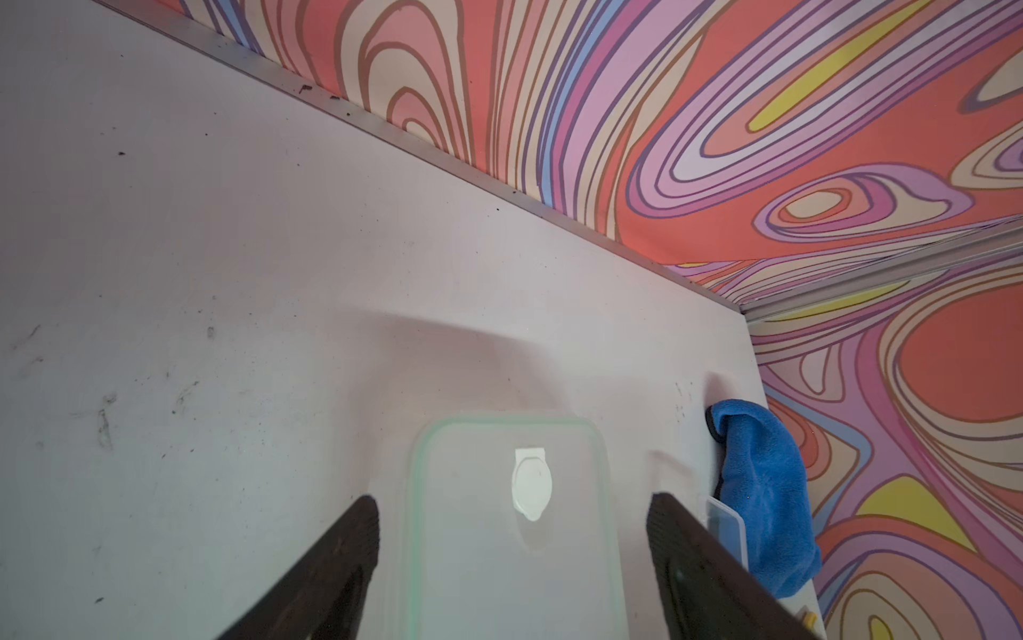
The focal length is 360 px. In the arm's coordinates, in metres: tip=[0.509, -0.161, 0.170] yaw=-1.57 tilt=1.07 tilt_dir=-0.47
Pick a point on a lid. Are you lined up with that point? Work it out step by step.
Lid: pixel (513, 569)
Spot straight below the gripper: (345, 504)
Offset right in the picture ≈ 0.119 m
Offset up in the picture ≈ -0.041 m
Picture right, in the arm's axes = (cos(yaw), sin(yaw)) = (cos(-1.57), sin(-1.57)) = (0.001, -1.000)
Picture up, in the arm's axes = (-sin(yaw), cos(yaw)) = (1.000, 0.001)
Move = offset right × picture right + offset up × picture up = 0.119 × (0.001, -1.000) + (-0.041) × (1.000, 0.001) = (-0.041, -0.119) m
New position = tip + move = (0.509, -0.161) + (-0.041, -0.119) = (0.468, -0.280) m
Length of the move = √((-0.041)² + (-0.119)²) = 0.126 m
Lined up (within 0.02 m)? 0.126 ≥ 0.02, so no
